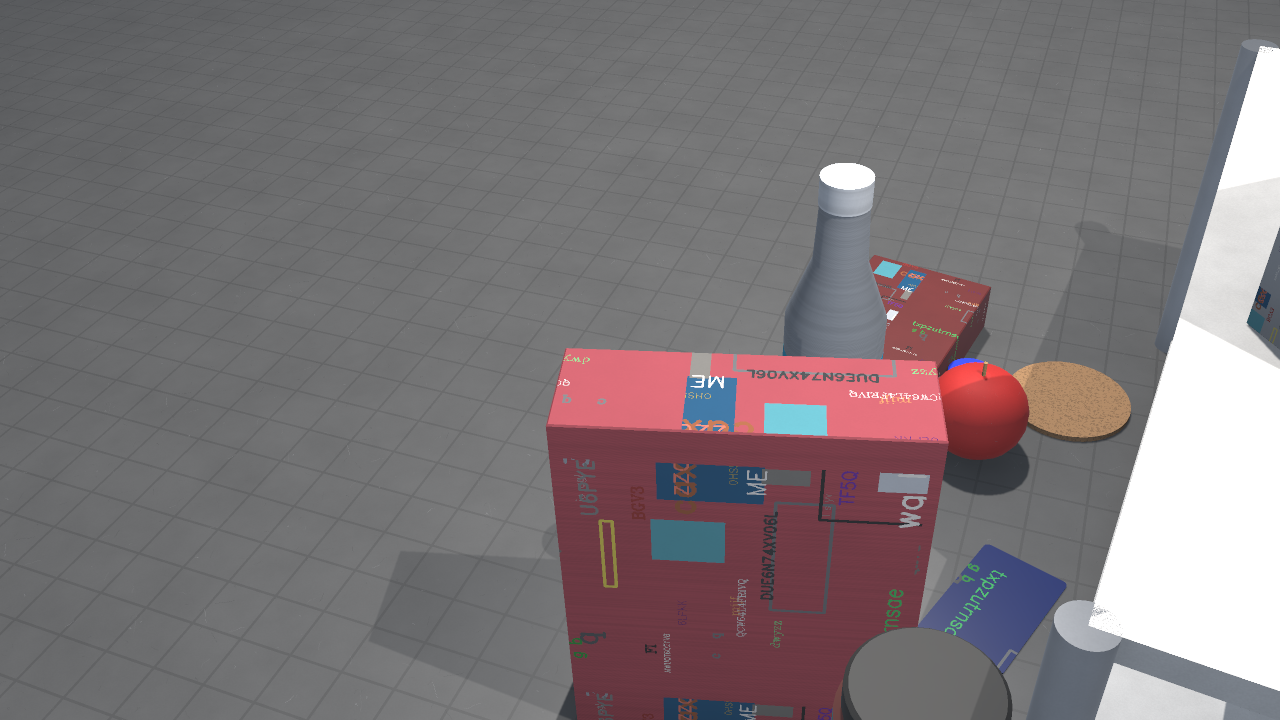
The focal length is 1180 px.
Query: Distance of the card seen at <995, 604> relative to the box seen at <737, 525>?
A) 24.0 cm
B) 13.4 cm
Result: A
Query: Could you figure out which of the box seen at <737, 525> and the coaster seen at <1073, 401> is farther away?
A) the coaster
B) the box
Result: A
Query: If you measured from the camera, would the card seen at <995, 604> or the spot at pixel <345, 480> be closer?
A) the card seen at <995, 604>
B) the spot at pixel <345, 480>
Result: A
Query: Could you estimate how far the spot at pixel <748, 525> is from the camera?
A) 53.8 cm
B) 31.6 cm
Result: A
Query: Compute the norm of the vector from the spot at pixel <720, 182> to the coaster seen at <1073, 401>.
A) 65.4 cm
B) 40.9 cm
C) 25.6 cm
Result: B
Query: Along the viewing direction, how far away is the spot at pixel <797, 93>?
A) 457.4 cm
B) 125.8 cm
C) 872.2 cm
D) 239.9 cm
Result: B
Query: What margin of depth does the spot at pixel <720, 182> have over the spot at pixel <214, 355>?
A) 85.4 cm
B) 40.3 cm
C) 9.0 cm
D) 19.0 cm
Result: D
